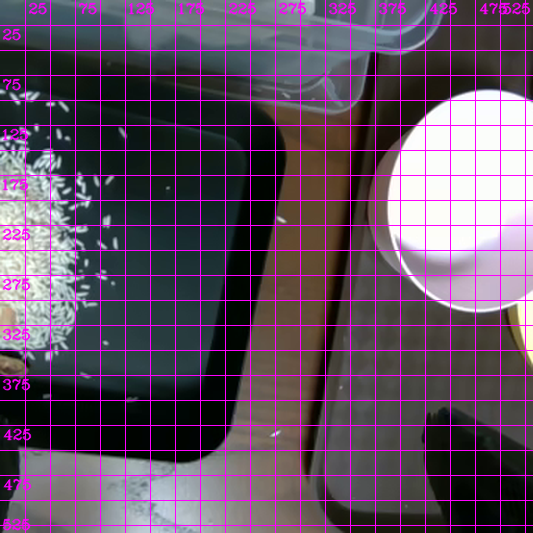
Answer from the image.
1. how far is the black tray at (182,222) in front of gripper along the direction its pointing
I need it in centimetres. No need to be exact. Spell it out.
Nineteen centimetres.
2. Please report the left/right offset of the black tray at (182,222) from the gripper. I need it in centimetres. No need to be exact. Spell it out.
Left by two centimetres.
